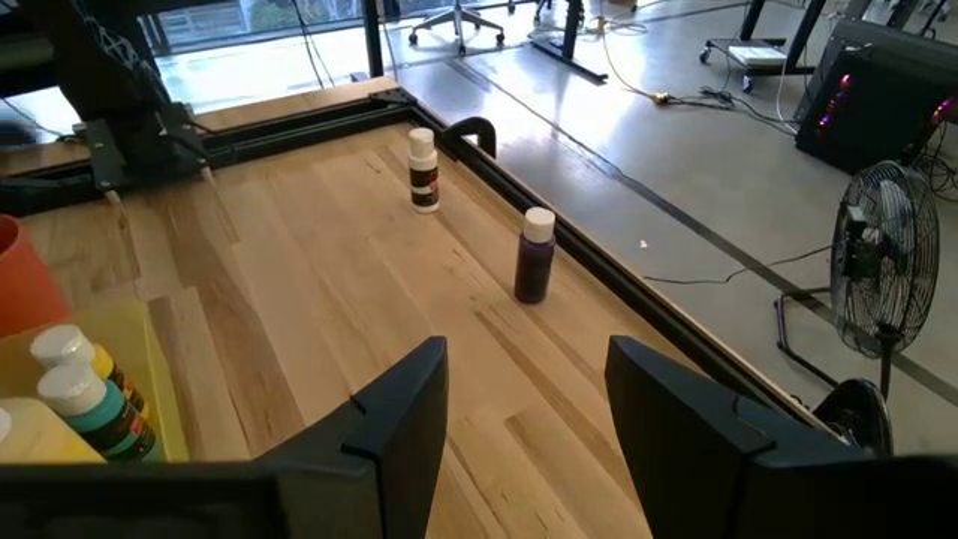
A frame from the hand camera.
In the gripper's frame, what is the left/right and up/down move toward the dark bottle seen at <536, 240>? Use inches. 1.2 in right and 2.9 in down
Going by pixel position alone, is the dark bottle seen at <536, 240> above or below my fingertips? above
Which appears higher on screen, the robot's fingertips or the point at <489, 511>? the robot's fingertips
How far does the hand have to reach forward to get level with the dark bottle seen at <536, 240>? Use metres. 0.325 m
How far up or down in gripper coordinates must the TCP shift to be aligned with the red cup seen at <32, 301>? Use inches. 3.8 in down
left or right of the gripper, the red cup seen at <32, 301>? left
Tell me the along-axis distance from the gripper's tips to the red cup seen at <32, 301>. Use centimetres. 23.7 cm
